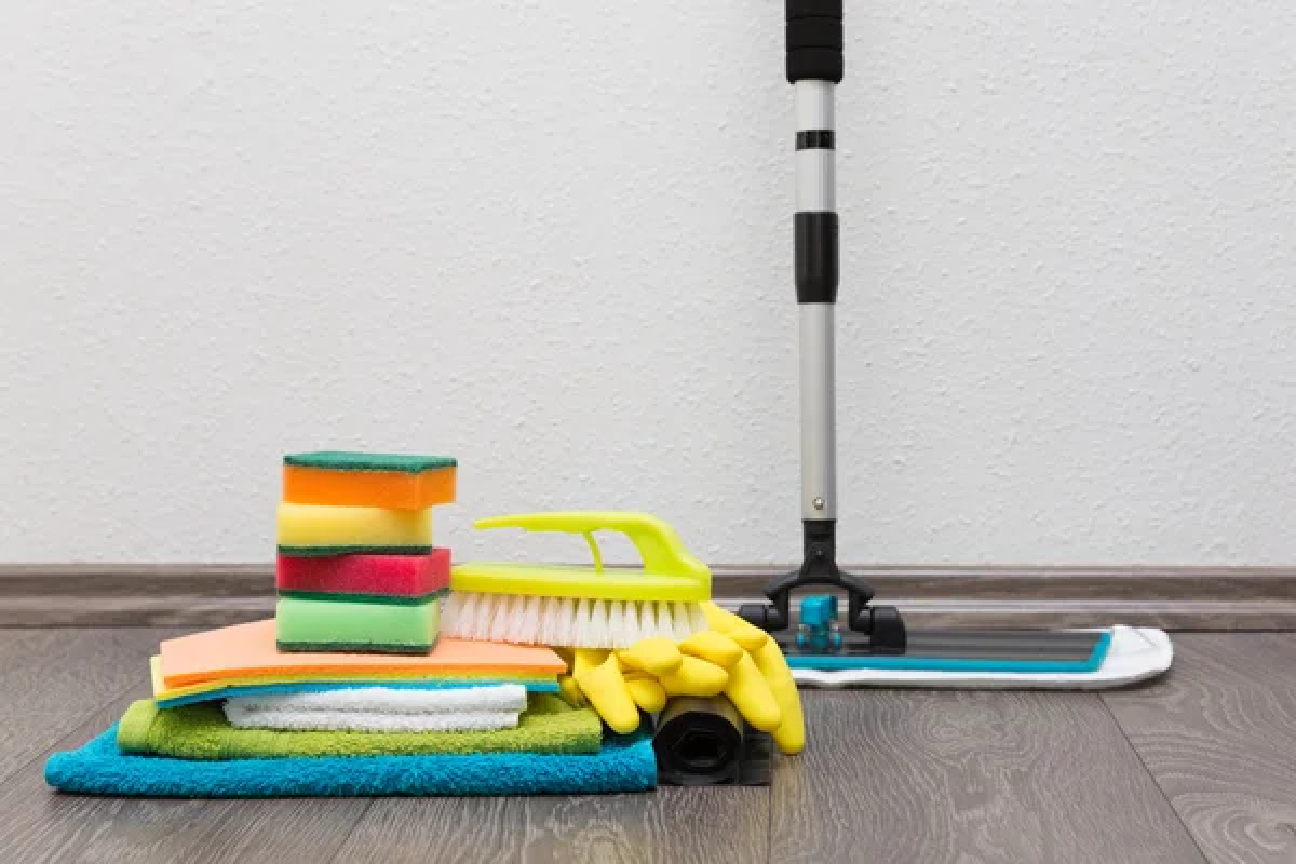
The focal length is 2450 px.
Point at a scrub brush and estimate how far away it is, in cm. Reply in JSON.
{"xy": [582, 588], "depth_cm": 141.2}
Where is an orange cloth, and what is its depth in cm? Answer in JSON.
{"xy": [271, 662], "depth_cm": 134.9}
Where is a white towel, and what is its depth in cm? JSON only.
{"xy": [394, 700], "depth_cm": 134.1}
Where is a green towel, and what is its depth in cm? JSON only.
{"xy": [255, 741], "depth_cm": 133.8}
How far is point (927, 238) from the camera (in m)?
1.87
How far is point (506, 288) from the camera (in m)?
1.89
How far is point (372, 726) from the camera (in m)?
1.35
